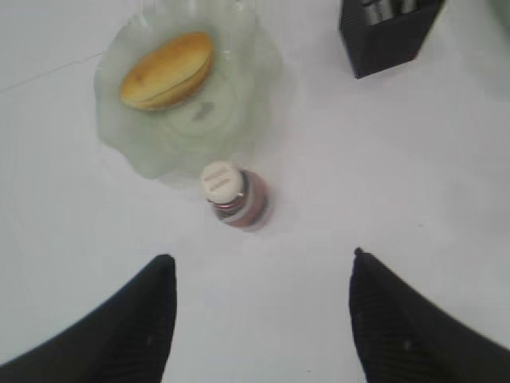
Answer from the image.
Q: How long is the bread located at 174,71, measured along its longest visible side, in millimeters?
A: 118 mm
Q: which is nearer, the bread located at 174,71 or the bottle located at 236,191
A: the bottle
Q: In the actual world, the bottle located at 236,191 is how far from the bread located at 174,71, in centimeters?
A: 20.3 cm
